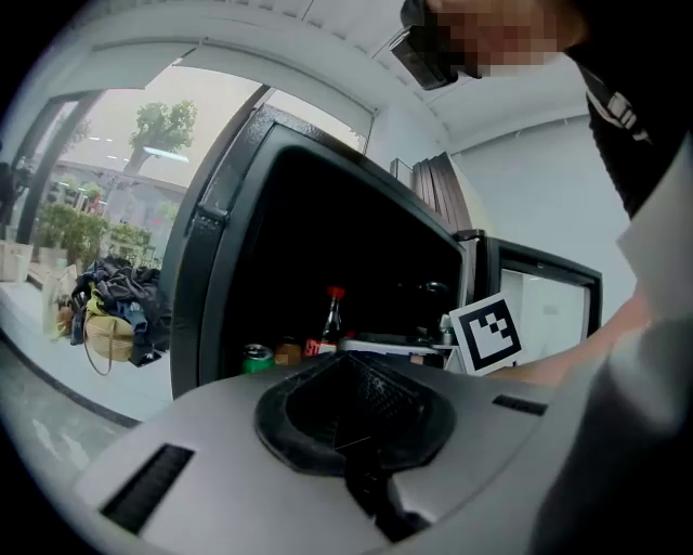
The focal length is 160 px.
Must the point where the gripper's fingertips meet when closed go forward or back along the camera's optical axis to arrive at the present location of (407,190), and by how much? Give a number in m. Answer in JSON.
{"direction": "forward", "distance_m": 0.064}

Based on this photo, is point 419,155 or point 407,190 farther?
point 419,155

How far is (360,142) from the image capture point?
1137 mm

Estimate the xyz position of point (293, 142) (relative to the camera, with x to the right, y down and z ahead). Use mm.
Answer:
(-43, -106, 107)

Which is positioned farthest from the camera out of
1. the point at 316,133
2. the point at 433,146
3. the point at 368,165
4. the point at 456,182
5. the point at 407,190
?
the point at 433,146

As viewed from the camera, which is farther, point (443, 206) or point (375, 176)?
point (443, 206)

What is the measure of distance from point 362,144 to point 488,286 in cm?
143.3

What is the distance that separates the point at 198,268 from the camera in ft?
0.257

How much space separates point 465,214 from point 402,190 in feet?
2.026

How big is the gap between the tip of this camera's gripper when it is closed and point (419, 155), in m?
1.530

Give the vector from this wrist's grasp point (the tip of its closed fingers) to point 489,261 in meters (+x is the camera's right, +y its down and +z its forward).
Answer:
(0.225, -0.074, 0.108)

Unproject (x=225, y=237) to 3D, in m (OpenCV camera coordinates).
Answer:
(-0.076, -0.023, 0.087)

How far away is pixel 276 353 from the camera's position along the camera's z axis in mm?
278

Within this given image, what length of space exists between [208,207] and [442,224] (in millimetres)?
268

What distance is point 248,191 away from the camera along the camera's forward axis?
93mm

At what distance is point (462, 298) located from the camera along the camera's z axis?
0.250 metres

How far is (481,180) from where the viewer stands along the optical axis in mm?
1218

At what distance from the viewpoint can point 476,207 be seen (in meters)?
0.719

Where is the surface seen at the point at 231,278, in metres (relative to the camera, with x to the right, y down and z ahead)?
(-0.073, 0.002, 0.089)

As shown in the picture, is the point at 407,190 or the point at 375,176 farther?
the point at 407,190

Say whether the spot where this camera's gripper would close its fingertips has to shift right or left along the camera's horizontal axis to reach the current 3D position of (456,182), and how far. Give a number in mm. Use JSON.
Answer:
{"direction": "right", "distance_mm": 510}

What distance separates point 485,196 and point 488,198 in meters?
0.043

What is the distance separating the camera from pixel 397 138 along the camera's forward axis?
977 millimetres

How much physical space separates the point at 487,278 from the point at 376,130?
4.735 feet

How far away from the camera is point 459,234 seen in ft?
0.822

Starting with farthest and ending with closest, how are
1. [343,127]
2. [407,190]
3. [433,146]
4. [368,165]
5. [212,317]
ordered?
[433,146]
[343,127]
[407,190]
[368,165]
[212,317]

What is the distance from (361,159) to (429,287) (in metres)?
0.228
